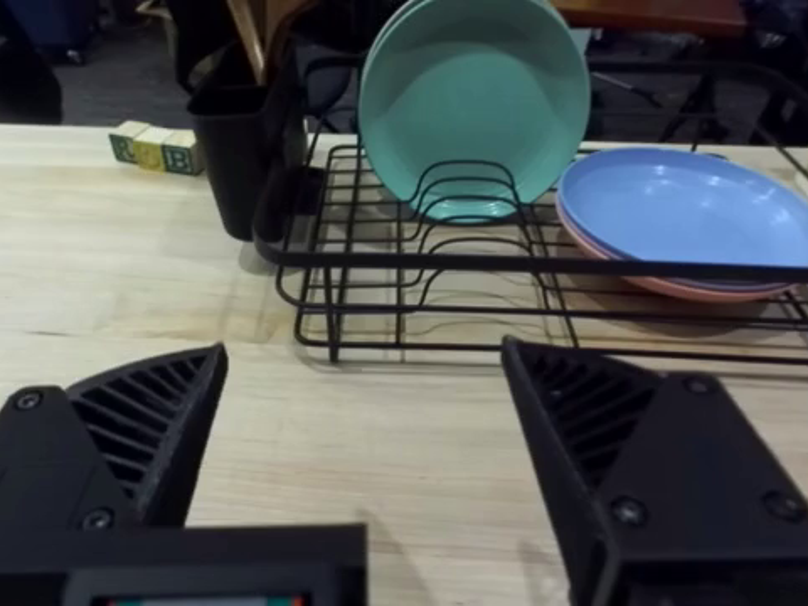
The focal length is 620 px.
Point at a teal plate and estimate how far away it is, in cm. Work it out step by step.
Location: (473, 91)
Opposite edges: (359, 111), (588, 111)
Apparent size = 588 - 359 = 229 px
True size ≈ 17.6 cm
Distance from the camera = focal length × true size / apparent size = 620 × 17.6 / 229 = 47.7 cm
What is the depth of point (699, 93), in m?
2.07
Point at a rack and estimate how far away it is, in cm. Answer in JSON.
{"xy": [403, 283], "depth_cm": 45.6}
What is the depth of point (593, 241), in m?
0.41
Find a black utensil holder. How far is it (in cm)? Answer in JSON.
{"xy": [234, 137], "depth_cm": 38.2}
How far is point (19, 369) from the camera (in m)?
0.39
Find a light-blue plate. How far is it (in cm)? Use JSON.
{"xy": [669, 204], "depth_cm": 47.2}
